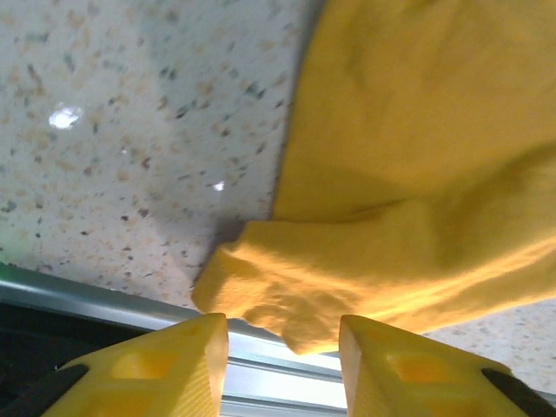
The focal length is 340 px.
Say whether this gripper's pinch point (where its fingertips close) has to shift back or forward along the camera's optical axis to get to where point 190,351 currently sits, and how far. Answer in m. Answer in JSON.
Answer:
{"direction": "back", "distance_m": 0.024}

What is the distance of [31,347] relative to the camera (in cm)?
12.5

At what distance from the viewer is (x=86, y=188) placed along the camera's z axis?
0.103 m

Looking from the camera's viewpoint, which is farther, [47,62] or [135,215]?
[135,215]

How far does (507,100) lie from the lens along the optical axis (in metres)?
0.113

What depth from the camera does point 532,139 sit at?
12.3cm

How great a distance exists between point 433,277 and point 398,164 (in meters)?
0.039

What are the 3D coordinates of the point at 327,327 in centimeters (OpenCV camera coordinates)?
(1.8, 4.5, 12.7)

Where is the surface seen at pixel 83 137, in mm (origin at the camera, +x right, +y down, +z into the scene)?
(-56, -20, 96)

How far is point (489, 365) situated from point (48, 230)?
12.5 cm

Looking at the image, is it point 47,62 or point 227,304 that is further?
point 227,304

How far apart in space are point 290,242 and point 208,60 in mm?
58

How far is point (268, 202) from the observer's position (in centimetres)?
11.8

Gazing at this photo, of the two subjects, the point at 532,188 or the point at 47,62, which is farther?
the point at 532,188

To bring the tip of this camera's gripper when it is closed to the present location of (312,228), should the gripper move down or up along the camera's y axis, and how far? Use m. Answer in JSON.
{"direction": "up", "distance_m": 0.028}

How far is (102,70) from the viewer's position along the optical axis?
88mm

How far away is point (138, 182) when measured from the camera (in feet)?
0.347

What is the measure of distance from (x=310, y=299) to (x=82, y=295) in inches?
3.28

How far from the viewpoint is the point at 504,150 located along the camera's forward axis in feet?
0.401

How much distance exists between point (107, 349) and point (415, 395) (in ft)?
0.200

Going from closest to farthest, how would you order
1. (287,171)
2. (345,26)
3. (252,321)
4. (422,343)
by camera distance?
(422,343)
(345,26)
(287,171)
(252,321)

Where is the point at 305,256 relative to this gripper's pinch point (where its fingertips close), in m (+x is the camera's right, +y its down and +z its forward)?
(0.007, -0.019, 0.013)

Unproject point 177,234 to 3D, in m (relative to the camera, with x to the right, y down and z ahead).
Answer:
(-0.035, 0.009, 0.118)

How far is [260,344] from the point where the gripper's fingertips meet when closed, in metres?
0.071

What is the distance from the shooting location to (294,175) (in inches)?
4.49

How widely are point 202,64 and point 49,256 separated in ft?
0.269

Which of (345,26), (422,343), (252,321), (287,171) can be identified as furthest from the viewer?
(252,321)
